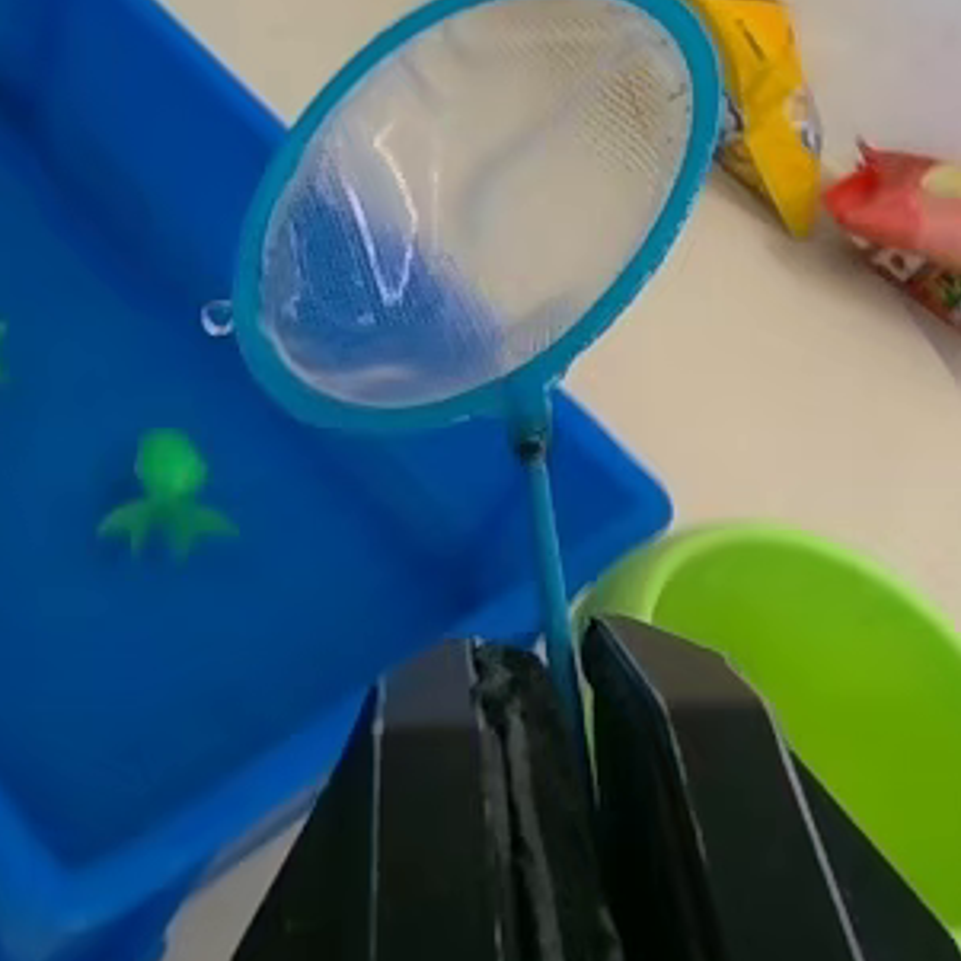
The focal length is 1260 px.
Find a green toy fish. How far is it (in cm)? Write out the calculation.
Pixel: (170, 467)
Edge pixels: (138, 483), (233, 528)
Span in the image = √((233 - 138)² + (528 - 483)²) = 105 px
Actual span ≈ 2.8 cm
Depth = focal length × actual span / span in the image = 1260 × 2.8 / 105 = 33.6 cm
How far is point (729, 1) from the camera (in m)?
0.62
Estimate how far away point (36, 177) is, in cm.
38.2
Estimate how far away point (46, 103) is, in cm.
39.2
